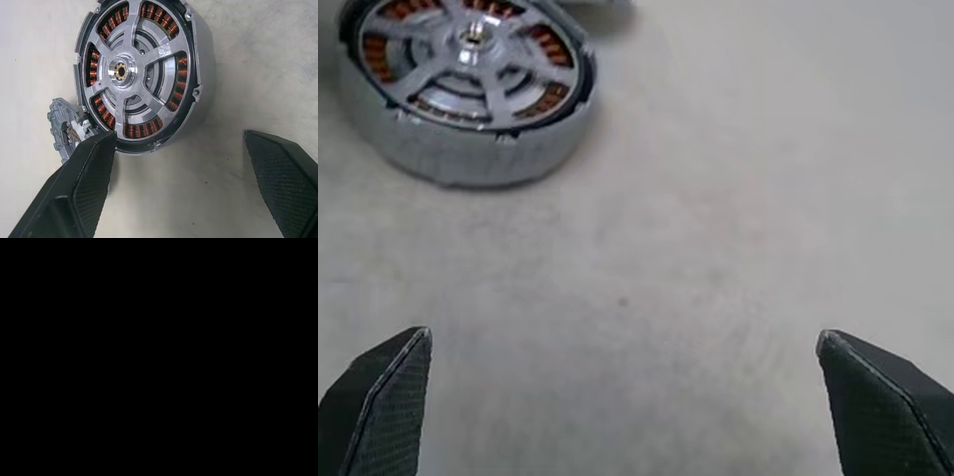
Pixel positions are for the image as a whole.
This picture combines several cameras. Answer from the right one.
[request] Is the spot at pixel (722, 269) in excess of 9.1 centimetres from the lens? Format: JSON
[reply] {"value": true}
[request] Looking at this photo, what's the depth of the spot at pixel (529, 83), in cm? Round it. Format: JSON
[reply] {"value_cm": 22}
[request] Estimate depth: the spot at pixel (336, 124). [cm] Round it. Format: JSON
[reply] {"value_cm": 21}
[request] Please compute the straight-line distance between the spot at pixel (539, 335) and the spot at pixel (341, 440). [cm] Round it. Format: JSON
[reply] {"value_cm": 11}
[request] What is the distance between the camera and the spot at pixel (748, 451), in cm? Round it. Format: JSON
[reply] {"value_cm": 18}
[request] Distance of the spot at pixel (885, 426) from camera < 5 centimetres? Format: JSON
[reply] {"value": false}
